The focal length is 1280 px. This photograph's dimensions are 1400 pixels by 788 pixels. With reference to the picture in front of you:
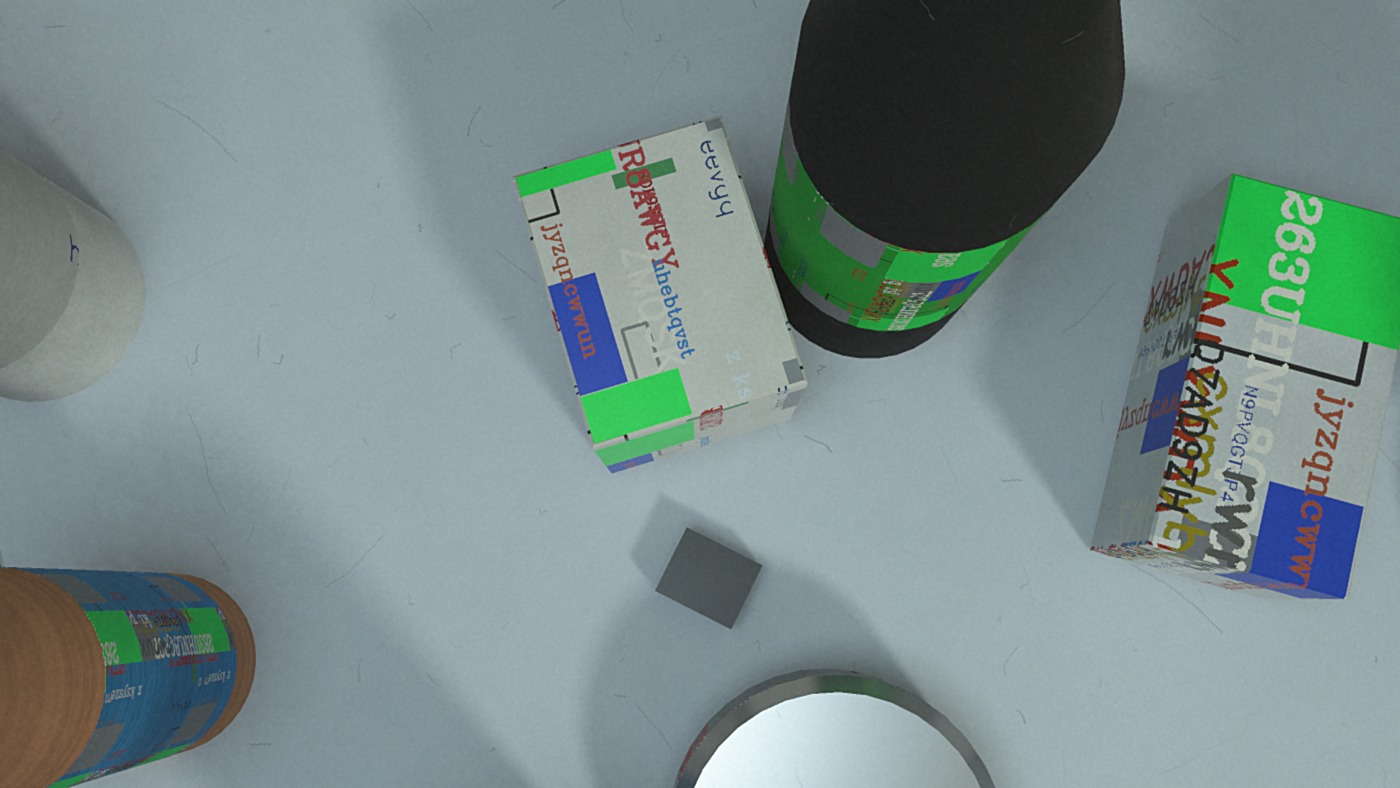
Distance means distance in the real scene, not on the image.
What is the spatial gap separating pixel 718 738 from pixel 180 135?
0.766ft

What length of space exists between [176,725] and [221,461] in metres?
0.082

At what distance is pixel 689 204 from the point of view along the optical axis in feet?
1.001

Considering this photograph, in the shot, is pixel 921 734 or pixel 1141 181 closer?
pixel 921 734

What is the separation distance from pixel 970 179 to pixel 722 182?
3.83 inches

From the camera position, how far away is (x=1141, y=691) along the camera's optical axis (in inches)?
13.81

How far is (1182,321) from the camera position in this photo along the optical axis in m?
0.330

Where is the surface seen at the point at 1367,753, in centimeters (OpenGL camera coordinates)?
(18.2, -9.8, -34.8)

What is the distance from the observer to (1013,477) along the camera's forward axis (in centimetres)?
36.0

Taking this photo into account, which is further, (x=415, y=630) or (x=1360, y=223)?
(x=415, y=630)

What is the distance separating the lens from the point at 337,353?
0.366 metres

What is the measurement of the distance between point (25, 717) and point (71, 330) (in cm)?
12.8

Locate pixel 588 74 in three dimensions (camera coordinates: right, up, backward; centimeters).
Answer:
(-3.3, 9.5, -37.9)

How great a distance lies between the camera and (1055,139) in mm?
214

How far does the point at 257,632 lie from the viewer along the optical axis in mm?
354

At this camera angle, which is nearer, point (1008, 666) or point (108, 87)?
point (1008, 666)

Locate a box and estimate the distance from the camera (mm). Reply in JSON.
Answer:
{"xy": [662, 294], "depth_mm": 302}

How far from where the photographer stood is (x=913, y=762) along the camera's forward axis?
31.4 centimetres
